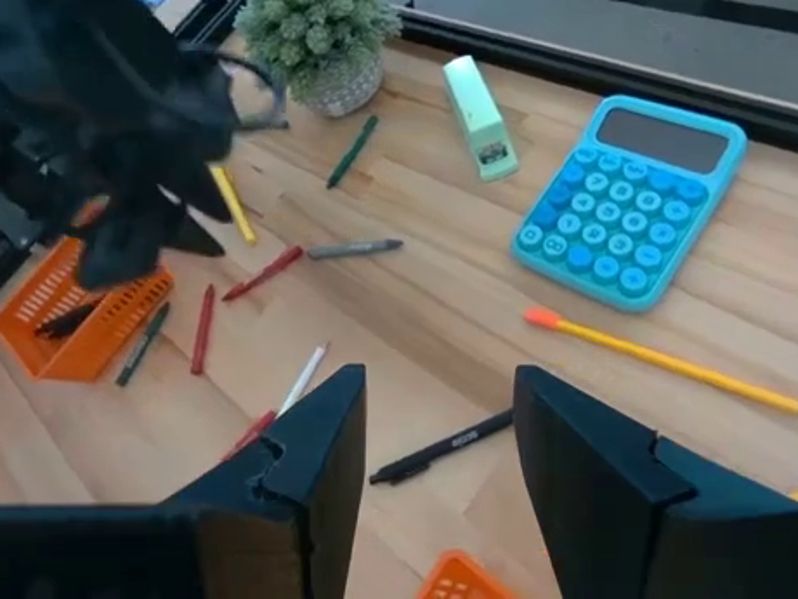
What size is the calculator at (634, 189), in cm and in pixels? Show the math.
Real size: about 15.7 cm
Edge pixels: (573, 289), (683, 111)
Apparent size = sqrt((683 - 573)^2 + (289 - 111)^2) = 209 px
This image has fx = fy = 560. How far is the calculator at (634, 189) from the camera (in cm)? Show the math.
Depth = focal length * real size / apparent size = 560 * 15.7 / 209 = 42.1 cm
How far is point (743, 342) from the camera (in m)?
0.352
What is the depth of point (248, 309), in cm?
50.5
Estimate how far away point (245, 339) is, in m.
0.490
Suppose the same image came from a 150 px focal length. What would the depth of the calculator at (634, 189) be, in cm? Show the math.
Depth = focal length * real size / apparent size = 150 * 15.7 / 209 = 11.3 cm
